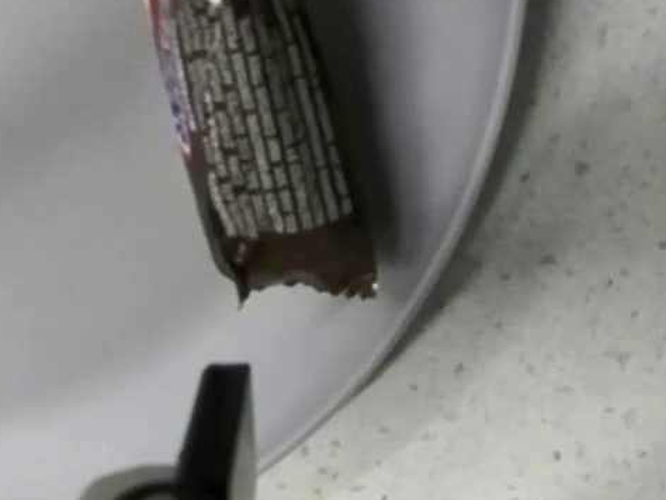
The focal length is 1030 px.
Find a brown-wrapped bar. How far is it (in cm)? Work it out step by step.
Position in the image: (257, 97)
Edges: (160, 62), (306, 19)
Span in the image = sqrt((306 - 160)**2 + (62 - 19)**2) = 152 px
True span ~ 2.7 cm
Distance from the camera = focal length * true span / span in the image = 1030 * 2.7 / 152 = 18.3 cm
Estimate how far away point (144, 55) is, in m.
0.198
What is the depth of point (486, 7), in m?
0.183
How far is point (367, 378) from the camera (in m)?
0.228
